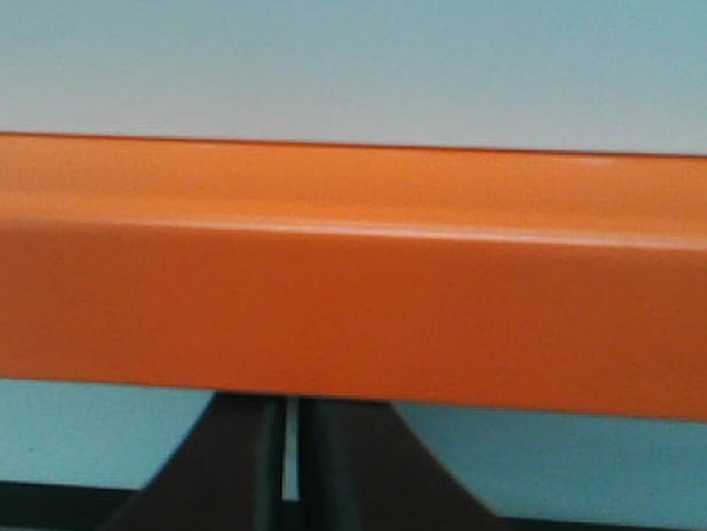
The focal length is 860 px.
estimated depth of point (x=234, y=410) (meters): 0.096
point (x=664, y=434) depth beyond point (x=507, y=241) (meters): 0.045
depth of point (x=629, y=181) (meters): 0.117
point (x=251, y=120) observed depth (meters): 0.121
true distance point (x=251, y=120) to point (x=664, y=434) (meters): 0.083
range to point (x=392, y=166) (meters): 0.119
